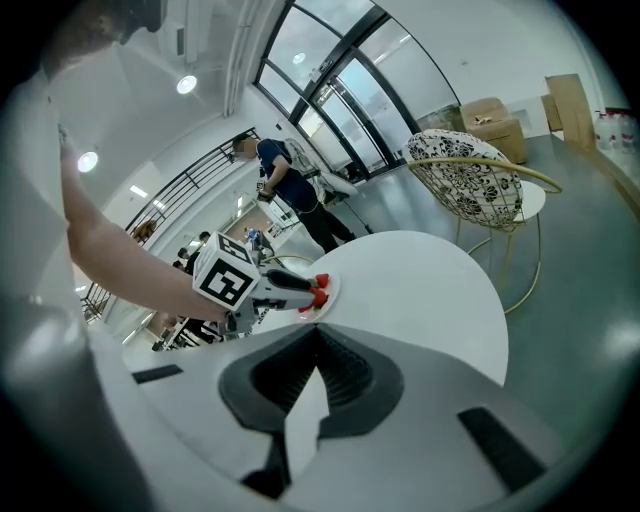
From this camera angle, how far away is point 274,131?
12.237ft

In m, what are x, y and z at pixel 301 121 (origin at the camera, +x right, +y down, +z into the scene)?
(-0.468, -3.568, 3.357)

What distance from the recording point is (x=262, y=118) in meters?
3.513

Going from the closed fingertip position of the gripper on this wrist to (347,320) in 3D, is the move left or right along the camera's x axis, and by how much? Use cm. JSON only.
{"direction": "right", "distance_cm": 5.3}

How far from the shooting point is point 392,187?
2431mm

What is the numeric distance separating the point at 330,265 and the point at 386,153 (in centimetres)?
356.9

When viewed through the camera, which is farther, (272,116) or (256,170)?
(256,170)

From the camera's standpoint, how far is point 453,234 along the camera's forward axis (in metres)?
1.059

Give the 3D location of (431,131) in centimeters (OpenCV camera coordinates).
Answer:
(26.0, -27.9, 24.4)

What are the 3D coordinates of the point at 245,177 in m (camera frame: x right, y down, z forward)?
(-2.235, -2.295, 4.098)

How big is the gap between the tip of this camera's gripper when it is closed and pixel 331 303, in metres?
0.176

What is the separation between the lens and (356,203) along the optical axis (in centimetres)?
302.3

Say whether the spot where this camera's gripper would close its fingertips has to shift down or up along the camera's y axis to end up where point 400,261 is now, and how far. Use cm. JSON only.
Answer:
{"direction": "up", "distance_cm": 3.7}

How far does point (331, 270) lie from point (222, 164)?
5139mm

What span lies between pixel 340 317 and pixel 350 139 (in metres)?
4.003

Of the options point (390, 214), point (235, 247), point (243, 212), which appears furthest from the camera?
point (243, 212)

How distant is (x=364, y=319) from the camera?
0.211 m

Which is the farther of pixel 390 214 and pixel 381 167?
pixel 381 167

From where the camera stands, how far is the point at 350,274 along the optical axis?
31.5 centimetres

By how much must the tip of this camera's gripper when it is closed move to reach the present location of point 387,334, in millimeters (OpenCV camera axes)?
(95, 52, 64)

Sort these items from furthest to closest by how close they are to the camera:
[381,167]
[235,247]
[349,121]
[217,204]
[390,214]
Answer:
[217,204]
[381,167]
[349,121]
[390,214]
[235,247]

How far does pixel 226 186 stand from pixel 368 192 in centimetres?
381.7

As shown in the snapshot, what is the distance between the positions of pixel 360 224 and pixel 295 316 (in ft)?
7.088

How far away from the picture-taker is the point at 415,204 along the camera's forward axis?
5.501ft

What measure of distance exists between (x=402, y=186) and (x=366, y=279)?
8.531ft

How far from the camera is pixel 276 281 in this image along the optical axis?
28.2cm
